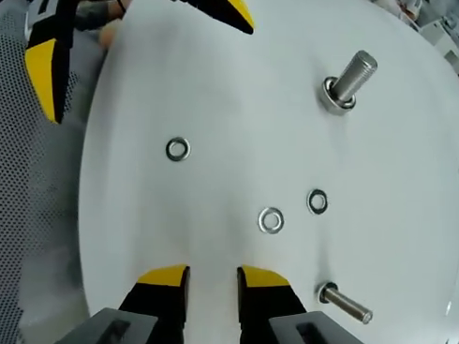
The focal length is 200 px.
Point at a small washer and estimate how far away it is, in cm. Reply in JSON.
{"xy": [177, 141], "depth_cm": 15.3}
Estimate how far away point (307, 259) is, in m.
0.129
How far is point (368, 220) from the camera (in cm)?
12.9
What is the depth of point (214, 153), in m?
0.149
